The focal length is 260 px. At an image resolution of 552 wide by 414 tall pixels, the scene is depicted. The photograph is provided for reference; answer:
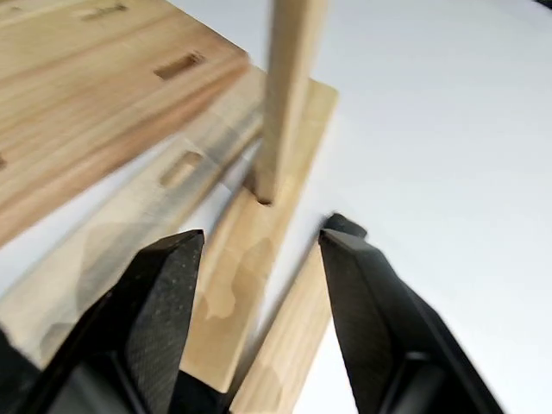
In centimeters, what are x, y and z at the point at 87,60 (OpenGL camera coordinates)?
(-11.7, 10.3, -16.6)

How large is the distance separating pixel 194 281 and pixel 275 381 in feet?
0.202

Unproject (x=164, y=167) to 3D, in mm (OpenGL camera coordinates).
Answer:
(-63, 32, -154)

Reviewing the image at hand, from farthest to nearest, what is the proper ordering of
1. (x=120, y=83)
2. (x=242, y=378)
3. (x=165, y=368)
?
(x=120, y=83) > (x=242, y=378) > (x=165, y=368)

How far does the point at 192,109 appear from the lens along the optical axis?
172 millimetres

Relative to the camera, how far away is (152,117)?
15.4cm

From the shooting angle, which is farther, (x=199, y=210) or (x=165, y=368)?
(x=199, y=210)

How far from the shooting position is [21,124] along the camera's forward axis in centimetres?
13.7

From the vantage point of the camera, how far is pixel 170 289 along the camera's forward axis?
0.234 ft

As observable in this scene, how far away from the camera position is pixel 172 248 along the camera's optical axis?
7.4cm

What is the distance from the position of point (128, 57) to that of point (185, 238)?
15.7 centimetres

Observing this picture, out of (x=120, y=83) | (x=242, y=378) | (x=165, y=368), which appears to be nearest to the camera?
(x=165, y=368)

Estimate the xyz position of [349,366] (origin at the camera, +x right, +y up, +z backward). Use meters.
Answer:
(0.022, -0.041, -0.075)

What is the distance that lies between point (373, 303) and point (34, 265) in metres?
0.151

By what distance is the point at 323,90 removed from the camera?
0.663ft

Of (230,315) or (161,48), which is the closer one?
(230,315)

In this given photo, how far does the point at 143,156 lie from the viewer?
16.2 cm

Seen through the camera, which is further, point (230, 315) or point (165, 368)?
point (230, 315)

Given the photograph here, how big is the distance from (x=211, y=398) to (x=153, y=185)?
0.110m

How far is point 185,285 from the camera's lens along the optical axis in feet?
0.276

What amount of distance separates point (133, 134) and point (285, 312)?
0.129 metres

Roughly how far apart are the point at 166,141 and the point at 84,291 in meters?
0.098

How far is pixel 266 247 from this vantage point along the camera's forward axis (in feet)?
0.464
